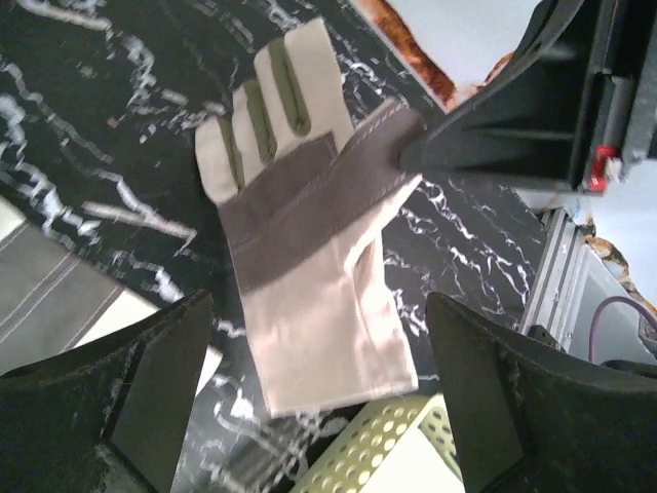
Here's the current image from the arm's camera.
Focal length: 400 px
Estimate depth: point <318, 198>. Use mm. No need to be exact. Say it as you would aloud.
Two hundred thirty-eight millimetres.
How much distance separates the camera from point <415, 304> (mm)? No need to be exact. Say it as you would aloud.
Four hundred twenty-two millimetres.
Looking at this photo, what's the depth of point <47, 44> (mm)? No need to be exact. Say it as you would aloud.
Two hundred ninety-five millimetres.
